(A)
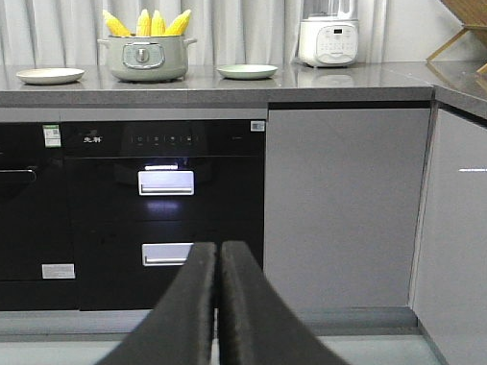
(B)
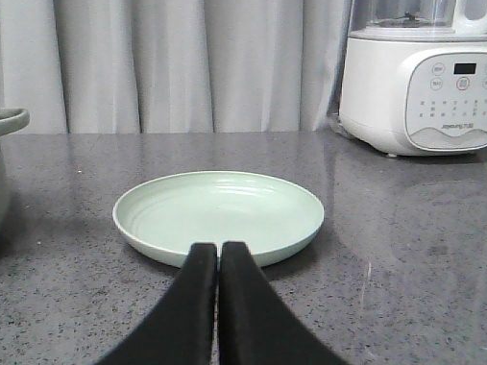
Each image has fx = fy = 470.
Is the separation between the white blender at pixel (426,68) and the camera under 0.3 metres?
No.
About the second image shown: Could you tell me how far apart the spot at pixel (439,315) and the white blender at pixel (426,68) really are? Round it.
0.4 metres.
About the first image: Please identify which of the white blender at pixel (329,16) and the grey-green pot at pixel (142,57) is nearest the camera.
The grey-green pot.
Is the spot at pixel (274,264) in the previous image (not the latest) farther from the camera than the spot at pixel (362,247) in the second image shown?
Yes.
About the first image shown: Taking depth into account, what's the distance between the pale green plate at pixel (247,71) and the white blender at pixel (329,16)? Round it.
0.4 metres.
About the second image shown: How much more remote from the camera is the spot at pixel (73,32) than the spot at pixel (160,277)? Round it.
0.4 metres.
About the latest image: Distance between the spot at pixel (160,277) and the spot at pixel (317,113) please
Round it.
0.5 metres.
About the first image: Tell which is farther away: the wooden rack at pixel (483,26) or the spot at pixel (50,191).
The wooden rack at pixel (483,26).
